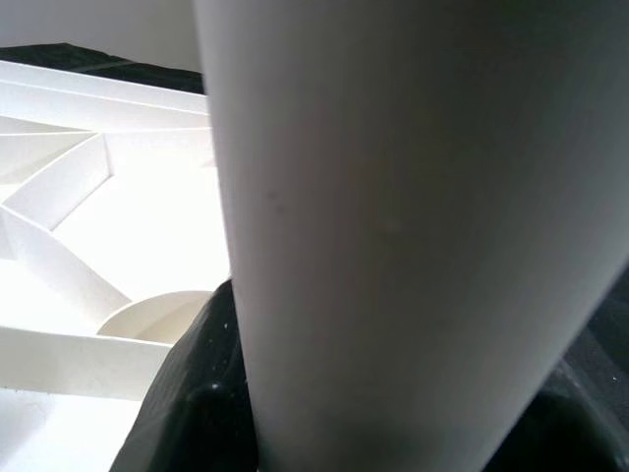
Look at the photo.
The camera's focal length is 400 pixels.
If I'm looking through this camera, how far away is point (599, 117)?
4.2 centimetres
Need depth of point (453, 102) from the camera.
4.1 centimetres
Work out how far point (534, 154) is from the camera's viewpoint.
4.3 centimetres
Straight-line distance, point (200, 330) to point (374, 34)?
5.0 centimetres
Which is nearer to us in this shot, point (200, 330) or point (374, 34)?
Point (374, 34)
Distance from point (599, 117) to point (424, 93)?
1.9 centimetres
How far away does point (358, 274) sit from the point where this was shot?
5.1 centimetres
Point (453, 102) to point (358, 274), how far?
2.3 centimetres
